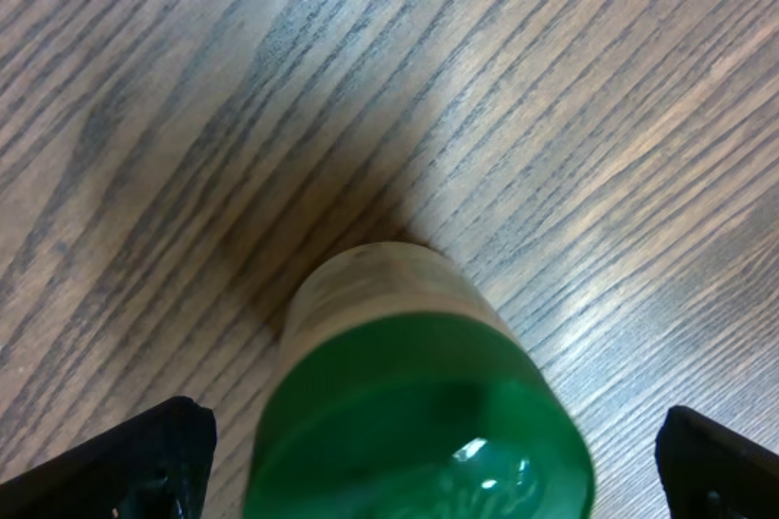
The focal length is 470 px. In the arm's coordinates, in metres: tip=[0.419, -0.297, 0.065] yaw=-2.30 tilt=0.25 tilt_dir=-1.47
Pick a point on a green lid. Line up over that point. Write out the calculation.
Green lid: at (426, 420)
Where the gripper would land: (425, 426)
Error right in the image ≈ -0.002 m
Error up in the image ≈ 0.013 m
Image right, in the arm's axes = (cos(yaw), sin(yaw)) = (cos(-2.30), sin(-2.30)) = (-0.666, -0.746)
Image up, in the arm's axes = (-sin(yaw), cos(yaw)) = (0.746, -0.666)
Move = error right · image right + error up · image up = -0.002 · (-0.666, -0.746) + 0.013 · (0.746, -0.666) = (0.011, -0.007) m
Target = tip + move = (0.419, -0.297) + (0.011, -0.007) = (0.430, -0.304) m
Distance to move = √(0.011² + (-0.007)²) = 0.013 m
Lined up before the move (within 0.02 m)? 0.013 < 0.02, so yes
